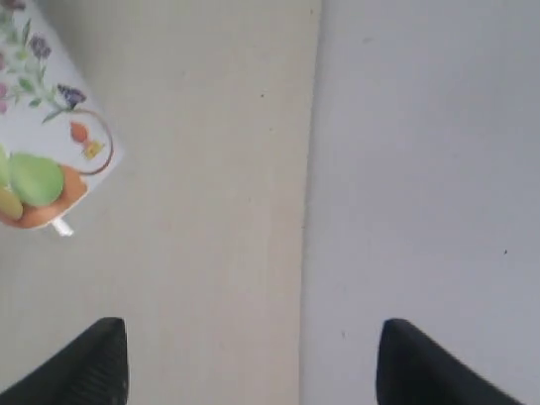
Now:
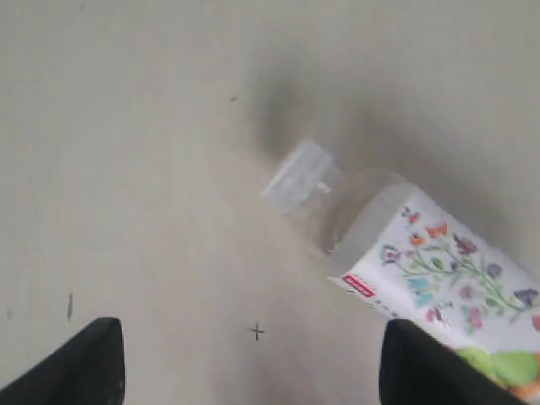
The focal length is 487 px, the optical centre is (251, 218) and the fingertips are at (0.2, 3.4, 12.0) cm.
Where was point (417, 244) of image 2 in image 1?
out of view
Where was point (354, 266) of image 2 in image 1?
out of view
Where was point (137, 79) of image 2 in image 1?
out of view
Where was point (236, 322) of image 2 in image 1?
out of view
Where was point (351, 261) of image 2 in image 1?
out of view
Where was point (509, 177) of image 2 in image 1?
out of view
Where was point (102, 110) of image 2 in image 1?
out of view
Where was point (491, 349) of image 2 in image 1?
[11, 148]
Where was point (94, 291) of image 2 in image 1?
out of view
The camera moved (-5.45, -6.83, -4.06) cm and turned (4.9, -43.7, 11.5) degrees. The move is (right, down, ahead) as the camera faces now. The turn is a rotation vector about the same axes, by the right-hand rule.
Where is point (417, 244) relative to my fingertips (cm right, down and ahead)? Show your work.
In image 1: out of view, so can't triangulate
Depth by eye ~ 23.1 cm
Right of the camera = (x - centre x) * depth / focal length = (417 - 251) * 23.1 / 487 = 7.9 cm
Down from the camera = (y - centre y) * depth / focal length = (244 - 218) * 23.1 / 487 = 1.2 cm
From the fingertips = (right, down, depth) - fingertips = (7.9, 1.2, 23.1) - (0.2, 3.4, 12.0) = (7.7, -2.2, 11.1) cm
If I closed now, would that point be between the fingertips? no
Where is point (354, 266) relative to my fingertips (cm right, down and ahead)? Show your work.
In image 1: out of view, so can't triangulate
Depth by eye ~ 23.3 cm
Right of the camera = (x - centre x) * depth / focal length = (354 - 251) * 23.3 / 487 = 4.9 cm
Down from the camera = (y - centre y) * depth / focal length = (266 - 218) * 23.3 / 487 = 2.3 cm
From the fingertips = (right, down, depth) - fingertips = (4.9, 2.3, 23.3) - (0.2, 3.4, 12.0) = (4.7, -1.1, 11.3) cm
If I closed now, would that point be between the fingertips? no
